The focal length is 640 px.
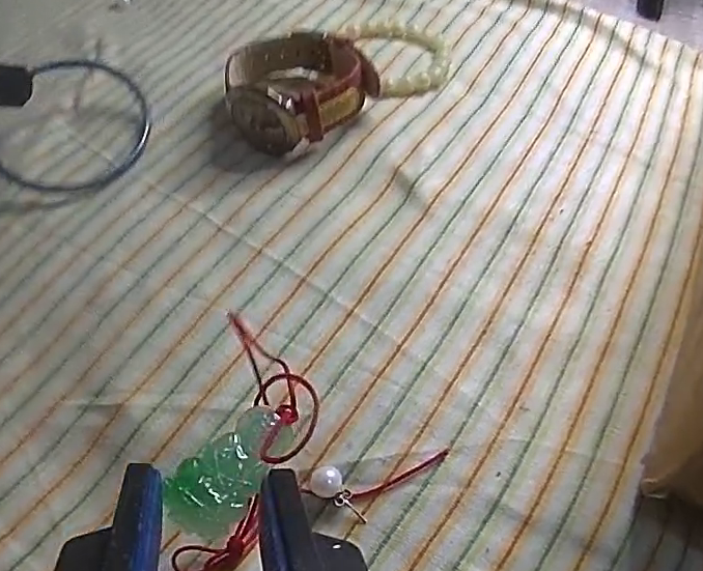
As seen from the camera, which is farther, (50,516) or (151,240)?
(151,240)

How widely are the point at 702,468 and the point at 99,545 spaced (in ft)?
0.41

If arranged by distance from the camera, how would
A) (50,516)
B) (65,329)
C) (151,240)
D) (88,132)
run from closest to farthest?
(50,516), (65,329), (151,240), (88,132)

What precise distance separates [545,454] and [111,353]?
0.427 feet

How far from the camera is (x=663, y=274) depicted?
20.0cm

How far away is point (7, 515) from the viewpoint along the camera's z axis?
15.1 centimetres

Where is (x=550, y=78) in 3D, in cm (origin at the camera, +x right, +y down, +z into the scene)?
(9.2, -9.1, 26.6)

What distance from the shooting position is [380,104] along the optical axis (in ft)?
0.83

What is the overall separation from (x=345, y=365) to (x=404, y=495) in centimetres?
4.2

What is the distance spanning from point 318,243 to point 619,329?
0.10 m

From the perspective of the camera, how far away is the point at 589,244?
20.8 cm

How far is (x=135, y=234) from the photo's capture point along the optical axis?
0.698 ft

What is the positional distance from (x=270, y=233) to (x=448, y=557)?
0.12 m

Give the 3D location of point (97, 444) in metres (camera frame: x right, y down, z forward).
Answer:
(-0.070, 0.045, 0.166)

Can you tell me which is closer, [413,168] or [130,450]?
[130,450]

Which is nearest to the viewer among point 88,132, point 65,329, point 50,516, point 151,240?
point 50,516

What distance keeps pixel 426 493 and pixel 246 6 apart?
0.839ft

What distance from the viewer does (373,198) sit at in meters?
0.22

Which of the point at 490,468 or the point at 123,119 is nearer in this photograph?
the point at 490,468

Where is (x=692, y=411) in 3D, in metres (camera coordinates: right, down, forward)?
(0.081, 0.027, 0.132)

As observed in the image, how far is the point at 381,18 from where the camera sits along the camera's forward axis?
0.30 m

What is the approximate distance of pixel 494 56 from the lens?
0.28 metres

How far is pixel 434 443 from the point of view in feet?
0.55
